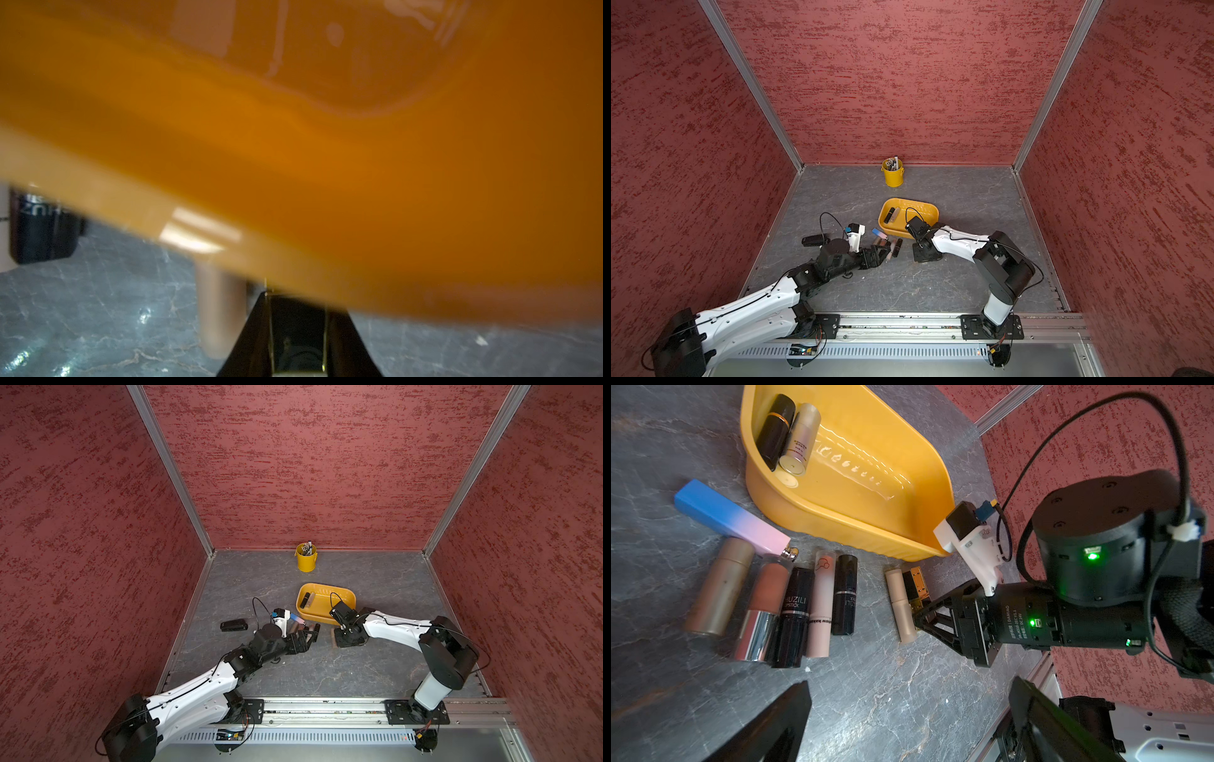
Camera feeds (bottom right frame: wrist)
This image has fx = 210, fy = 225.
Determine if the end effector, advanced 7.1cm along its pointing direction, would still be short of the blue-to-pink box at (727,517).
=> Yes.
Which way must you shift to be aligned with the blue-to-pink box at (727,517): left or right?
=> Left, as far as I can tell.
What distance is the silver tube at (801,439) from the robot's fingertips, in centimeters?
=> That's about 23.1cm.
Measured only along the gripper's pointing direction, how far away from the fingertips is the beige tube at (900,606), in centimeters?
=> That'd be 15.0cm.
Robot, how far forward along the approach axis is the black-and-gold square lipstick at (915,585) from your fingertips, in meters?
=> 0.174m along the approach axis.
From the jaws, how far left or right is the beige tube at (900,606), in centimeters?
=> Estimate: 1.2cm to the left.
